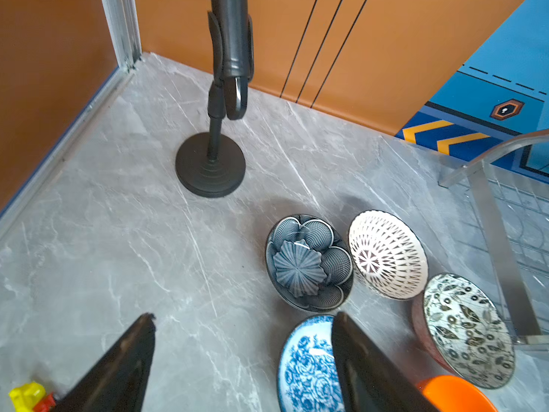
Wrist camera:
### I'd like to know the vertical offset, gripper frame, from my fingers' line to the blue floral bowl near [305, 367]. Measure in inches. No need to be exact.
down 9

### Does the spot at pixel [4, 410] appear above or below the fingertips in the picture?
below

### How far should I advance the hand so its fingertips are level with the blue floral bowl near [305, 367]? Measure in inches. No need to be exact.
4

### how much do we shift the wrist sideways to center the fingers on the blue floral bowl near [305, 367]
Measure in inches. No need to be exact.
right 3

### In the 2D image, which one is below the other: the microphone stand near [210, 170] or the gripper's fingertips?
the gripper's fingertips

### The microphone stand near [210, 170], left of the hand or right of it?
left

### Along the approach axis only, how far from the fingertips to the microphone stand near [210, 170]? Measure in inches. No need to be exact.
11

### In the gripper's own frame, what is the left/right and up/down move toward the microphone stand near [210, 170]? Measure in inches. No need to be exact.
left 2 and down 3

